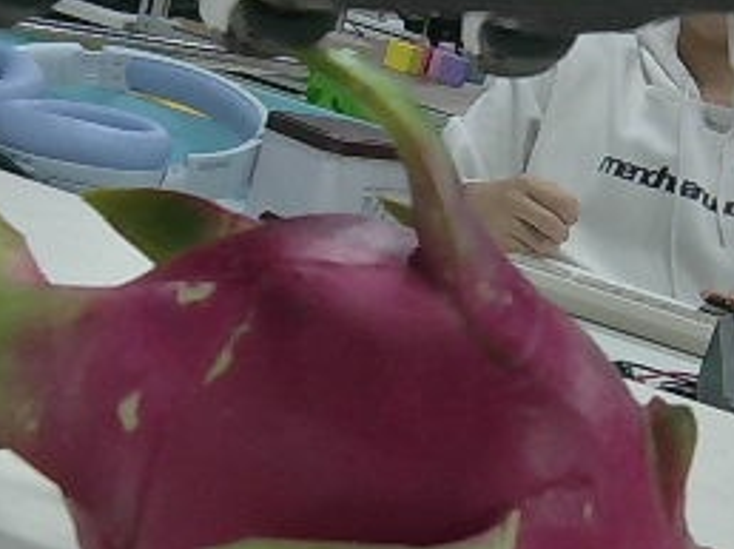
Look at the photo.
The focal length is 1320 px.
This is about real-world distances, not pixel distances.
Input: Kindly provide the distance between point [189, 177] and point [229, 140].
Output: 10.8 centimetres.
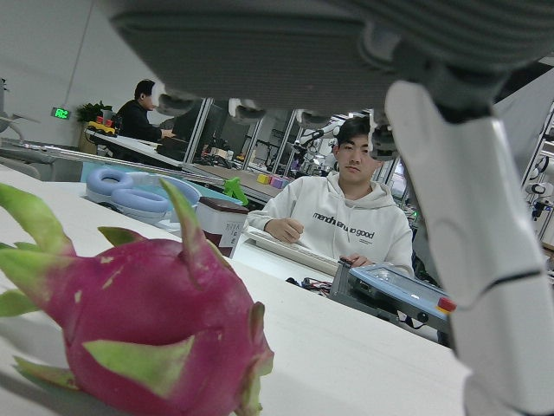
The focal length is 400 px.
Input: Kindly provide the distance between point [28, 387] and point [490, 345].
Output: 24.8 centimetres.
